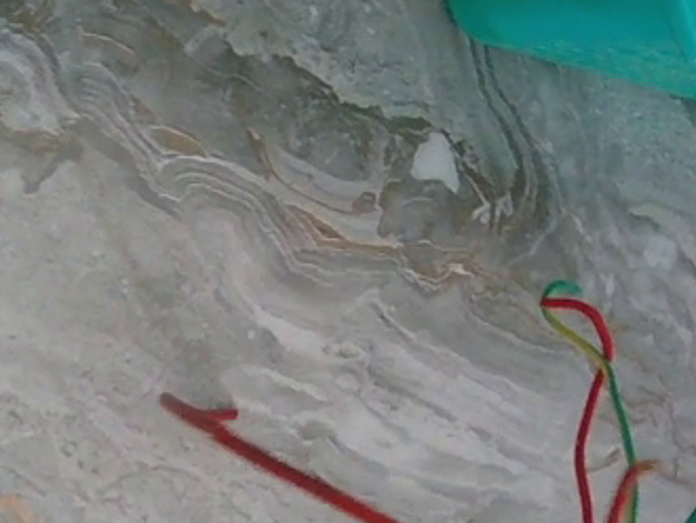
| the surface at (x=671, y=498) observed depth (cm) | 36.7 |
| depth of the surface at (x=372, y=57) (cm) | 26.3 |
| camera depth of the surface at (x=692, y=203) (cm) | 37.4 |
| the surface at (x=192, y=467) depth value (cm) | 22.5 |
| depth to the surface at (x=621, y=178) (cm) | 34.1 |
